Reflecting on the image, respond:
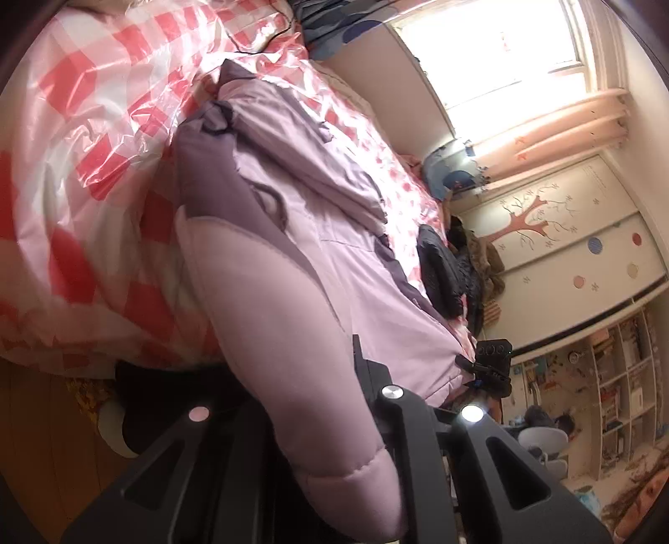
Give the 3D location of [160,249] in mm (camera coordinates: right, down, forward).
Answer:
(-152, -27, 186)

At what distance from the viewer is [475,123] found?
1238mm

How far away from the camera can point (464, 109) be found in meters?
1.234

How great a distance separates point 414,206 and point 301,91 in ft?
2.436

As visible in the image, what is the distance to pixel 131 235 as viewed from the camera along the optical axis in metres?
0.162

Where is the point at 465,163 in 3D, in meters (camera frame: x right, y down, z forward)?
(0.841, -0.759, 1.410)

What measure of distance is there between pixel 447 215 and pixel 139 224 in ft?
5.706

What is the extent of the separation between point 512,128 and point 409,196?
3.079 ft

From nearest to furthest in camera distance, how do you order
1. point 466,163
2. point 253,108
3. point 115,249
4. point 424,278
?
point 115,249, point 253,108, point 424,278, point 466,163

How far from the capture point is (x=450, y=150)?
135.1cm

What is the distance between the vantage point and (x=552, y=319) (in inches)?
51.32

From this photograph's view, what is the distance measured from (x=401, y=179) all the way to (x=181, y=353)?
120.1cm

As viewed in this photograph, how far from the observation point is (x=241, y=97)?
286mm

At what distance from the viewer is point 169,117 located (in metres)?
0.220

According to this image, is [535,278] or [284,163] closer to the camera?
[284,163]

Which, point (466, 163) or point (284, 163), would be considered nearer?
point (284, 163)

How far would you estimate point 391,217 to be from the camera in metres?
0.877
